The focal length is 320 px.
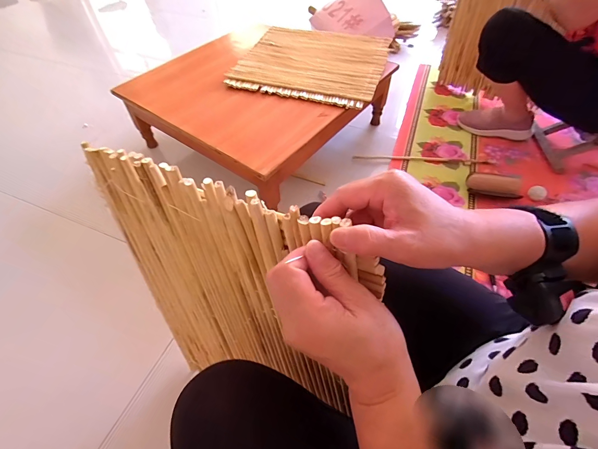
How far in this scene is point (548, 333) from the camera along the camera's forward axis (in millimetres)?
264

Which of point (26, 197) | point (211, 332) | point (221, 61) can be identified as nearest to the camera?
point (211, 332)

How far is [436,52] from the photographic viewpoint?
6.041 ft

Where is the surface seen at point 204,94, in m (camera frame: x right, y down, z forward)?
(-0.303, -0.416, 1.034)

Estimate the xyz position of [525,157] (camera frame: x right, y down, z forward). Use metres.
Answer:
(0.818, -0.239, 1.160)

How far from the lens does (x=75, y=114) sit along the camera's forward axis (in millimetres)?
1851

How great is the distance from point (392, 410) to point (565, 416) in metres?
0.120

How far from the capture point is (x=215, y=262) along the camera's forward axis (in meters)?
0.398

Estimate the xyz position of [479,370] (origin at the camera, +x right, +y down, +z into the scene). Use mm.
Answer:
(195, 158, 347)

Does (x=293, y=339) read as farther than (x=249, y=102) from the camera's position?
No

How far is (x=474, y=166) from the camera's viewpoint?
1123 mm

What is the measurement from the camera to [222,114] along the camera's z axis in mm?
978

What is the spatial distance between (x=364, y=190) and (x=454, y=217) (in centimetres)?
7.1

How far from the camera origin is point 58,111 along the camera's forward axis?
179.0 centimetres

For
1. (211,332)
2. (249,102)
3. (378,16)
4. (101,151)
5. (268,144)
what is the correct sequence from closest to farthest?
(101,151), (211,332), (268,144), (249,102), (378,16)

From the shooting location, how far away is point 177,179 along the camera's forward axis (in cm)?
34.7

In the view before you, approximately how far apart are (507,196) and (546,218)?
2.807 feet

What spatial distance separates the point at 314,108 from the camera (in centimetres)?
97.9

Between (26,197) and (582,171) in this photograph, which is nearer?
(582,171)

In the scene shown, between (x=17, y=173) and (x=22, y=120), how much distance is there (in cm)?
27.7

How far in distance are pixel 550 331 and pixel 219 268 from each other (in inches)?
13.19

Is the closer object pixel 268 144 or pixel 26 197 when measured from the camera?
pixel 268 144

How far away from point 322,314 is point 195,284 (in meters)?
0.308
